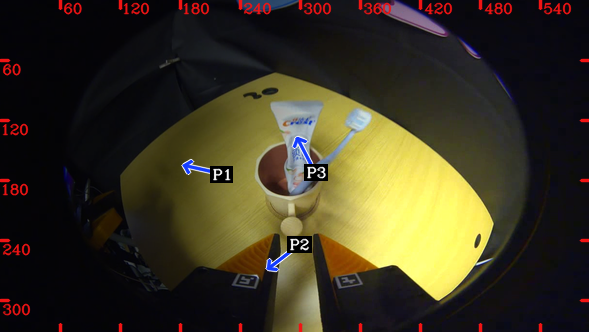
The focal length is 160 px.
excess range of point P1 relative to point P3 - 14.2 cm
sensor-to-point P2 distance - 8.1 cm
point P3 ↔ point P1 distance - 30.6 cm
